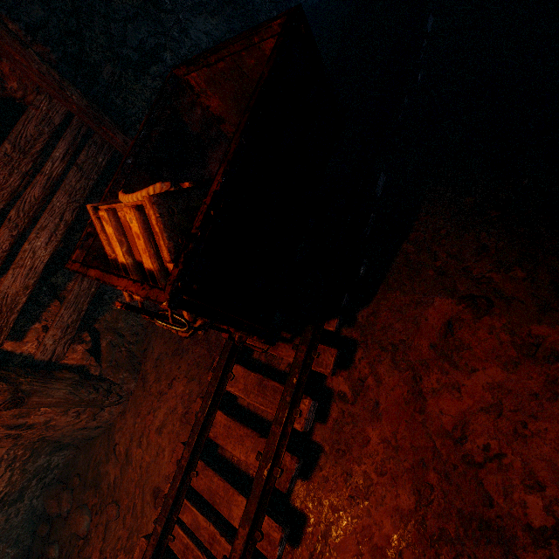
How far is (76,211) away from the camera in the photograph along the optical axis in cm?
292

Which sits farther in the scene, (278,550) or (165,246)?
(278,550)

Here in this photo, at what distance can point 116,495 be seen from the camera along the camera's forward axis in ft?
9.78

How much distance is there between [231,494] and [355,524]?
90 cm

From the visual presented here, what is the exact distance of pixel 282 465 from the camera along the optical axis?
1.98 m

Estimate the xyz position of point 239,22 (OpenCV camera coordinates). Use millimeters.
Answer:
(-610, -3951, 4293)

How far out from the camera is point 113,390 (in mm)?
3221

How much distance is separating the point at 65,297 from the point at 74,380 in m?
0.95

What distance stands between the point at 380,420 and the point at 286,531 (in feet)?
3.17

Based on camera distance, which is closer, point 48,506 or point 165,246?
point 165,246

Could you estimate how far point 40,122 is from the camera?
8.50ft

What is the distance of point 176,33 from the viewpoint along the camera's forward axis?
12.8 ft

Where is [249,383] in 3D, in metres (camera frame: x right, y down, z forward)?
(-0.25, 0.88, 2.36)

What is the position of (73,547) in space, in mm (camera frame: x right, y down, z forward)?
(-2169, 2823, 2947)

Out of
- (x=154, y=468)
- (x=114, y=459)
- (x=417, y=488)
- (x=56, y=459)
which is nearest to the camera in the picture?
(x=417, y=488)

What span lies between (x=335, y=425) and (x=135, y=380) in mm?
2504

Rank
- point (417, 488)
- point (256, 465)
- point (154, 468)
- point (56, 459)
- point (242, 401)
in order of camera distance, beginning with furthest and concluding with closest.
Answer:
point (56, 459), point (154, 468), point (242, 401), point (256, 465), point (417, 488)

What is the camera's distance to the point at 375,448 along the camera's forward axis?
78.4 inches

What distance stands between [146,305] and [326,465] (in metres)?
3.03

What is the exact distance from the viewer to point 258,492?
1.91 meters

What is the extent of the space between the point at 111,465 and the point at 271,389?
93.4 inches

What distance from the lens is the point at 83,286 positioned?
3.07 meters

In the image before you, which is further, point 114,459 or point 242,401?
point 114,459
